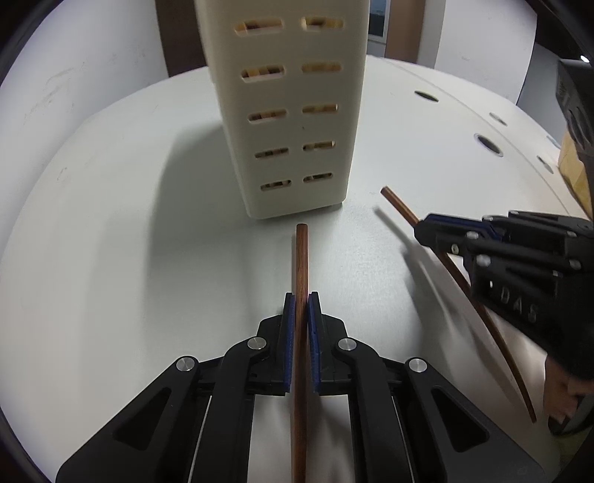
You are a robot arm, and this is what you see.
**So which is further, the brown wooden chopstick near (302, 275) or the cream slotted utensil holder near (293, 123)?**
the brown wooden chopstick

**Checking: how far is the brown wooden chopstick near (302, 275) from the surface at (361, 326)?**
46mm

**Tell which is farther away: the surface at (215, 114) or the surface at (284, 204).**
the surface at (215, 114)

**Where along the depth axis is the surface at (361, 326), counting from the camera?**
123mm

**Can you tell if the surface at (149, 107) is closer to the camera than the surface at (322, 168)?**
no

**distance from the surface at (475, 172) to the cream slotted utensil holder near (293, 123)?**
247mm

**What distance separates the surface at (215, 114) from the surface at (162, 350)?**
304mm

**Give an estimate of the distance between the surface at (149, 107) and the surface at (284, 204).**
458mm

